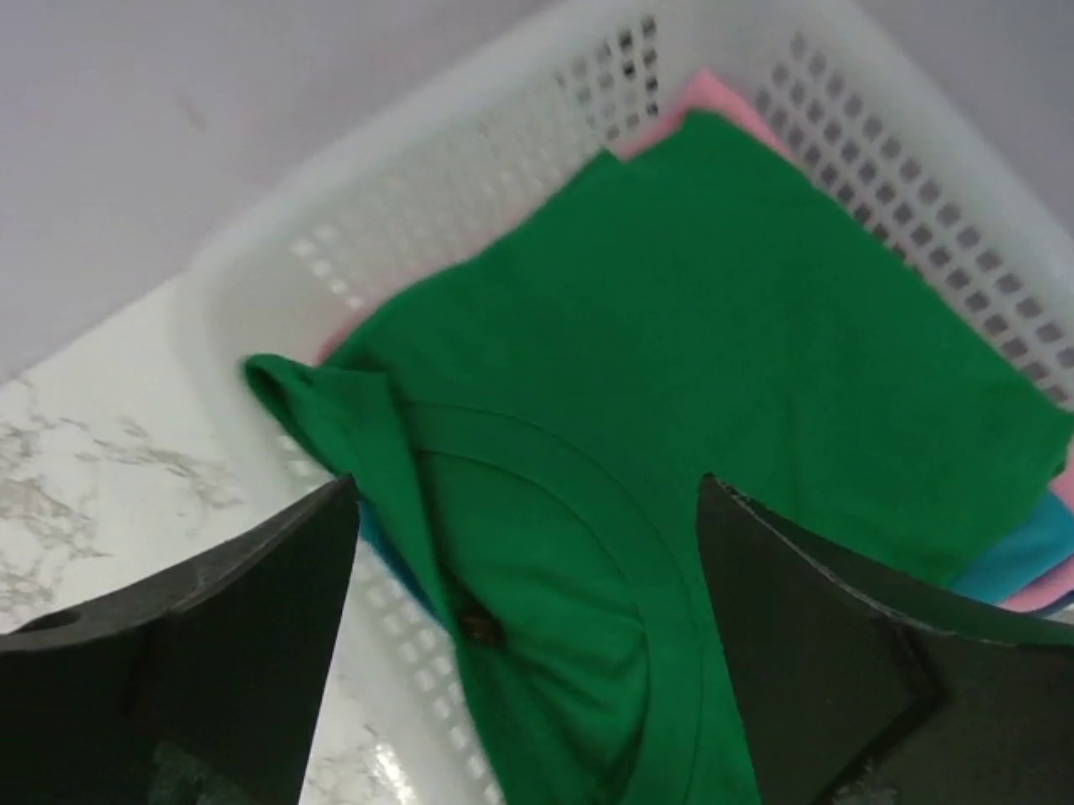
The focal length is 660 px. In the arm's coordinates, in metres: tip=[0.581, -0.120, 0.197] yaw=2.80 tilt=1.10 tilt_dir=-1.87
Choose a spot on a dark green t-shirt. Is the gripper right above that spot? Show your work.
Dark green t-shirt: at (688, 319)
Going straight down, the gripper lands at: (548, 517)
Gap right in the picture ≈ 0.055 m
Gap up in the picture ≈ 0.074 m
Picture right, in the arm's axes = (cos(yaw), sin(yaw)) = (cos(2.80), sin(2.80)) = (-0.942, 0.335)
Picture up, in the arm's axes = (-sin(yaw), cos(yaw)) = (-0.335, -0.942)
Move = gap right · picture right + gap up · picture up = 0.055 · (-0.942, 0.335) + 0.074 · (-0.335, -0.942) = (-0.077, -0.051) m
Target = tip + move = (0.581, -0.120) + (-0.077, -0.051) = (0.504, -0.171) m
Length of the move = √((-0.077)² + (-0.051)²) = 0.092 m
Lined up (within 0.02 m)? 0.092 ≥ 0.02, so no
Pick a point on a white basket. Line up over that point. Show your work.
White basket: at (430, 183)
Going straight down, the gripper lands at: (548, 517)
Gap right in the picture ≈ -0.042 m
Gap up in the picture ≈ 0.125 m
Picture right, in the arm's axes = (cos(yaw), sin(yaw)) = (cos(2.80), sin(2.80)) = (-0.942, 0.335)
Picture up, in the arm's axes = (-sin(yaw), cos(yaw)) = (-0.335, -0.942)
Move = gap right · picture right + gap up · picture up = -0.042 · (-0.942, 0.335) + 0.125 · (-0.335, -0.942) = (-0.002, -0.132) m
Target = tip + move = (0.581, -0.120) + (-0.002, -0.132) = (0.579, -0.252) m
Length of the move = √((-0.002)² + (-0.132)²) = 0.132 m
Lined up already (within 0.02 m)? 0.132 ≥ 0.02, so no
